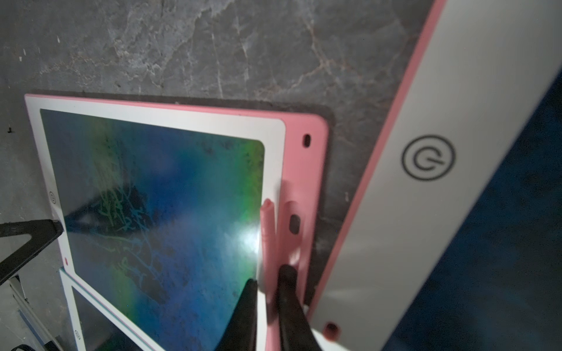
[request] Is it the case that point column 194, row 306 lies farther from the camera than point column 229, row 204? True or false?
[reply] True
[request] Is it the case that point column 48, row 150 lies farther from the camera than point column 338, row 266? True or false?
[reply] True
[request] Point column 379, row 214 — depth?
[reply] 68 millimeters
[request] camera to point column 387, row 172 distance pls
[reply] 65 millimeters
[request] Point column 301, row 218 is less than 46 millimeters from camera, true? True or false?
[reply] False
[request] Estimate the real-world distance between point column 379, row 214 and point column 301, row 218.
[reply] 29 millimeters
